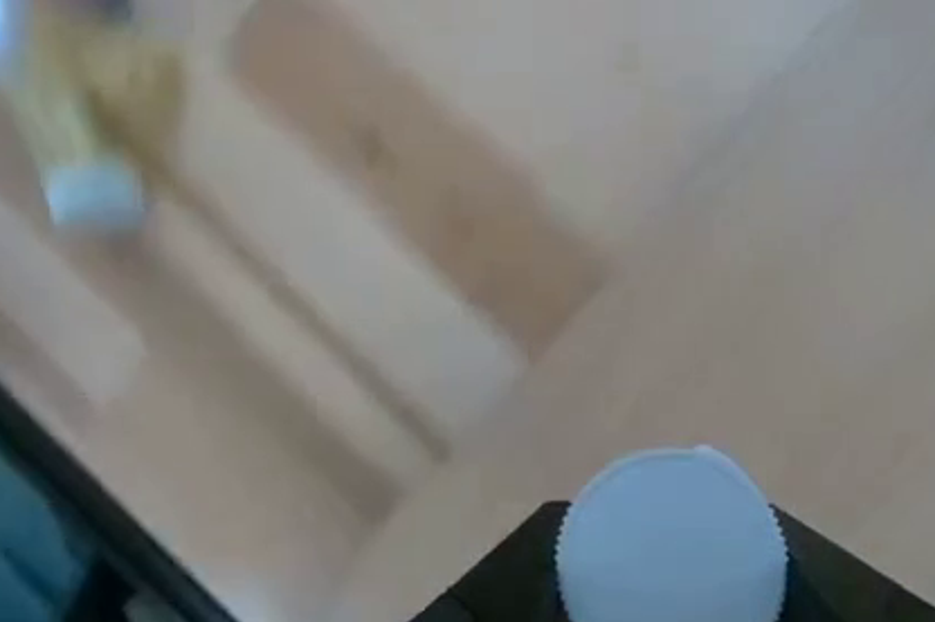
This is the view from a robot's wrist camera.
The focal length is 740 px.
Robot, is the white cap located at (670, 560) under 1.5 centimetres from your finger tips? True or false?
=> False.
